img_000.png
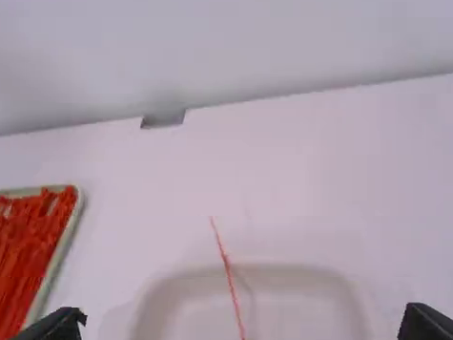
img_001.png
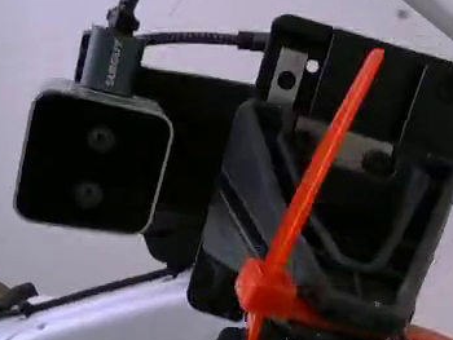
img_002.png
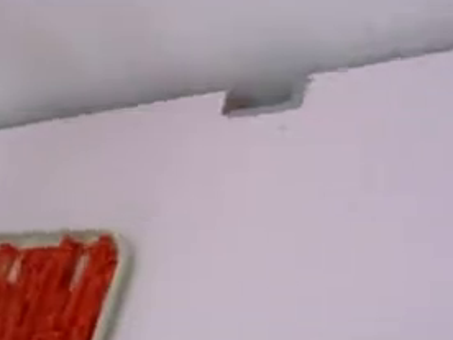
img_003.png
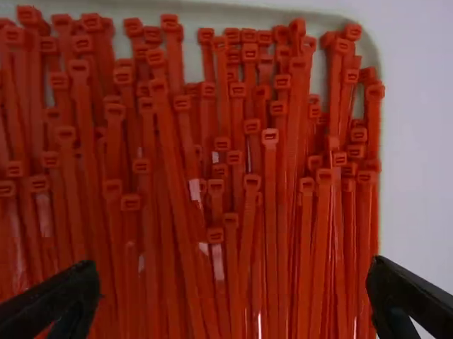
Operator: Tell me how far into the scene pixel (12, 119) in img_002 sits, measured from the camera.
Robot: About 64.8 centimeters
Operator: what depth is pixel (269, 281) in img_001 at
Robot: About 8.5 centimeters
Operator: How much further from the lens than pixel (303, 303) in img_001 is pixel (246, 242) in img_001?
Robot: About 4.1 centimeters
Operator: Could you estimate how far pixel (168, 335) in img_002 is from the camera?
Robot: About 39.8 centimeters
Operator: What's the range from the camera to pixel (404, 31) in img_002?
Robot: About 45.8 centimeters
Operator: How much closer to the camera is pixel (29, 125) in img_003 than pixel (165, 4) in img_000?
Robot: 32.2 centimeters
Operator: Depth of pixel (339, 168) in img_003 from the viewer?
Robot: About 16.4 centimeters
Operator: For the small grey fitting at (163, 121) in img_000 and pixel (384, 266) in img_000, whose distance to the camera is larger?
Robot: The small grey fitting at (163, 121) in img_000
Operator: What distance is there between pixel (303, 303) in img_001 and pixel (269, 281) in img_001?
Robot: About 0.7 centimeters
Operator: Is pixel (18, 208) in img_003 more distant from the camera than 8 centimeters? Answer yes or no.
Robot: Yes
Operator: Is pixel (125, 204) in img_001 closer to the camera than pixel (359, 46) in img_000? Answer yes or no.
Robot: Yes
